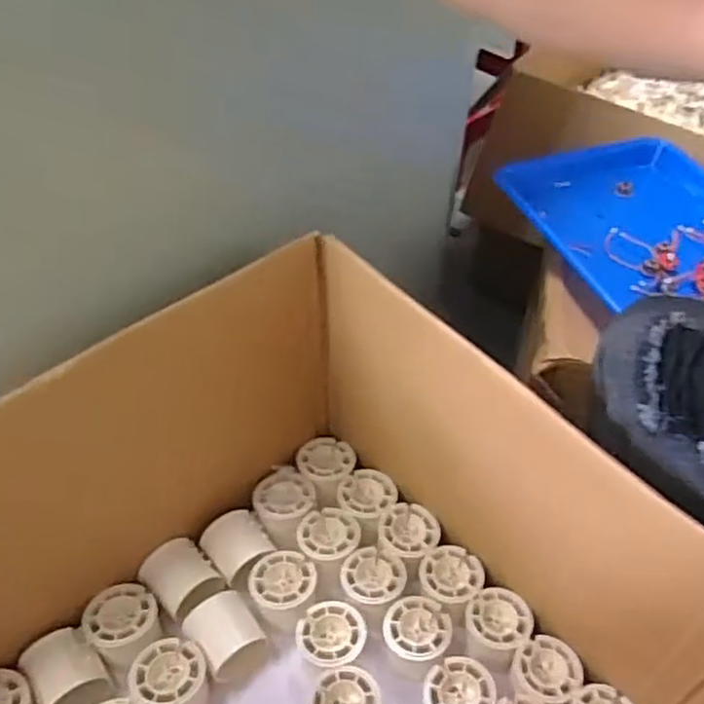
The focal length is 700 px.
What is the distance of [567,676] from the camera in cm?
53.5

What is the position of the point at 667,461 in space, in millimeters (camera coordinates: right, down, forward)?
(192, 67, 407)

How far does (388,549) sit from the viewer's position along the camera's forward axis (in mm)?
615

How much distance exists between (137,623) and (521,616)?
0.32 meters

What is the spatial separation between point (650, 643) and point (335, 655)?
9.50 inches

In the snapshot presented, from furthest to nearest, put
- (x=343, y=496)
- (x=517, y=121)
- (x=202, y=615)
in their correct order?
(x=517, y=121) → (x=343, y=496) → (x=202, y=615)

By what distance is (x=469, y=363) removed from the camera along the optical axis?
1.564ft

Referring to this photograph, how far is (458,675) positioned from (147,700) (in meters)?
0.24

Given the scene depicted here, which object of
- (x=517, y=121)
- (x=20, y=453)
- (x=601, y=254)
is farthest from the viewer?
(x=517, y=121)

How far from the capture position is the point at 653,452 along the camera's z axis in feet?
1.36

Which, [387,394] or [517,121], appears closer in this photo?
[387,394]

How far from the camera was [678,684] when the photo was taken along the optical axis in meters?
0.46

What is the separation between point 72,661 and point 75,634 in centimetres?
2.4

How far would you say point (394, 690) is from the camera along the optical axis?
58.0 centimetres

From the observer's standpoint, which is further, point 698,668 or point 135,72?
point 135,72

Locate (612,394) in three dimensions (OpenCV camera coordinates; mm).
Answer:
(172, 29, 445)

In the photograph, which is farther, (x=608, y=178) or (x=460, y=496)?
(x=608, y=178)

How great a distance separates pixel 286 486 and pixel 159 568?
13.2 cm

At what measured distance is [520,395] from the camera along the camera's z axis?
447mm

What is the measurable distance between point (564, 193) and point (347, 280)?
37.0 cm

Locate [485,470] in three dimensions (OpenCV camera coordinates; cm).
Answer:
(10.5, 9.3, 53.3)

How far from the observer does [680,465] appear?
0.40 m

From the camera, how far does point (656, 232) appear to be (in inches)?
30.41
